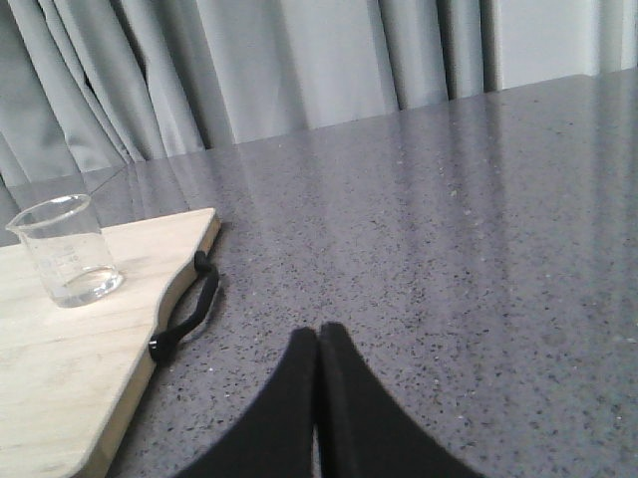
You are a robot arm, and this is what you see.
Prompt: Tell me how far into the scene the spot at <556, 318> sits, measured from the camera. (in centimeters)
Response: approximately 24.2 cm

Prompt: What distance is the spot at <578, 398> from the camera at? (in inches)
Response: approximately 7.7 in

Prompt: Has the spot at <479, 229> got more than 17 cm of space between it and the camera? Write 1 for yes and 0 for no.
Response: 1

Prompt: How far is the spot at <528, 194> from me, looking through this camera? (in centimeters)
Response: approximately 37.4 cm

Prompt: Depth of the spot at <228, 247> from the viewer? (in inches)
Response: approximately 15.7 in

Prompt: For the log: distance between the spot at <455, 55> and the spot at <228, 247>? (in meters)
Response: approximately 0.473 m

